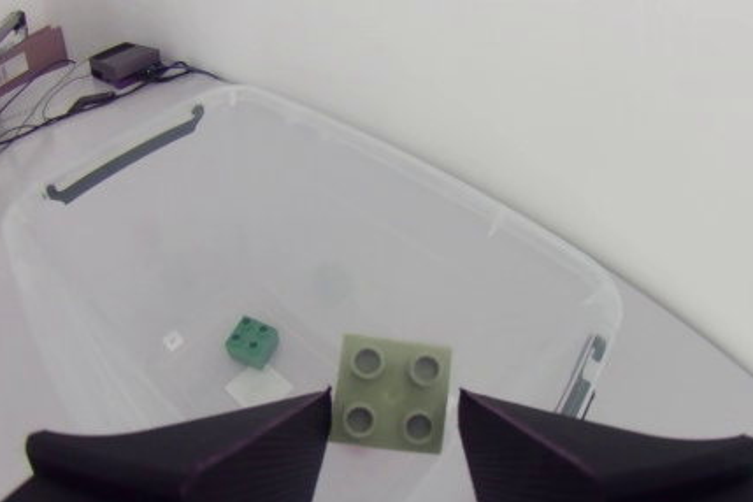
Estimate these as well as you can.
object width the olive brick ... 3.5 centimetres
the olive brick distance to camera ... 12.7 centimetres
